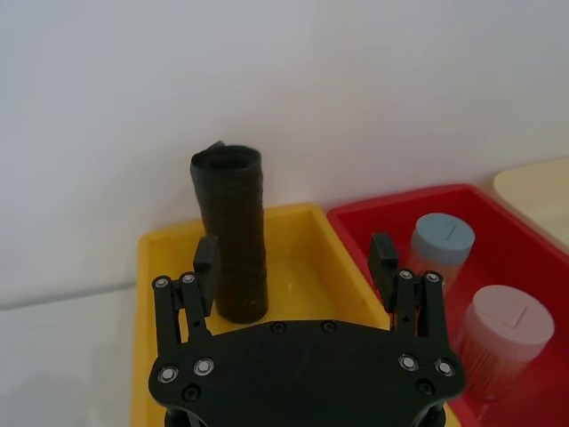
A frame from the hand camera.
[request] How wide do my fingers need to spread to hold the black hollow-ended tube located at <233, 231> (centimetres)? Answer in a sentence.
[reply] The real-world width of the black hollow-ended tube located at <233, 231> is close to 4.6 centimetres.
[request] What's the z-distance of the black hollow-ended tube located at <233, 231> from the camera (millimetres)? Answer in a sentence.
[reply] In this image, the depth of the black hollow-ended tube located at <233, 231> is roughly 262 millimetres.
